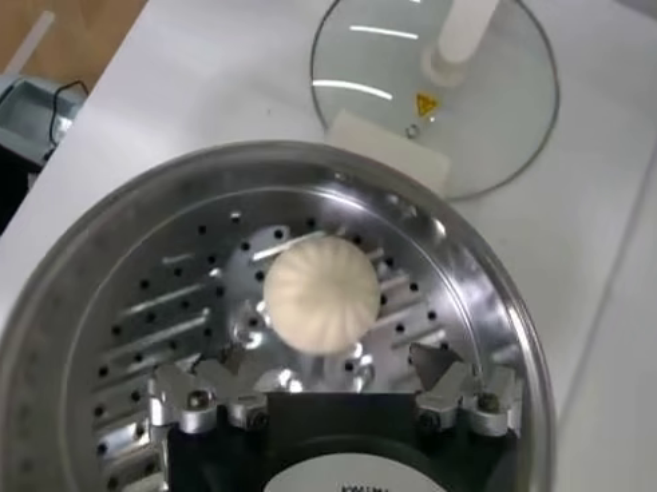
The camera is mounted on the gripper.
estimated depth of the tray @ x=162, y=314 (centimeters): 29.4
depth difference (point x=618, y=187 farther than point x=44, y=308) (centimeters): 26.6
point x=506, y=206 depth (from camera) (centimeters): 48.6
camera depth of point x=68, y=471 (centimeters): 26.7
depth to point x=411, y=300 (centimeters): 31.2
